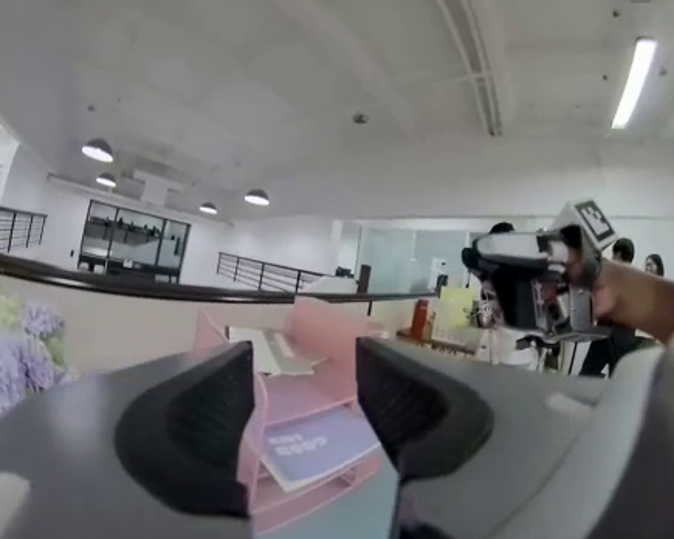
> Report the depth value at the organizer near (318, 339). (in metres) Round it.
~0.5 m
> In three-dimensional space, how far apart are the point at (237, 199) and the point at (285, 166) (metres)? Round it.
~2.0 m
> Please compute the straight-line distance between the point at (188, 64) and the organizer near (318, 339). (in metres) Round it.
~3.7 m
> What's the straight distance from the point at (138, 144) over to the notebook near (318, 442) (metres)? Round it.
~6.0 m
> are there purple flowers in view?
yes, at the left edge
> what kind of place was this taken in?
indoors, a large white-walled room with a high ceiling
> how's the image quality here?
It's soft and a bit blurry, with wide-angle distortion.
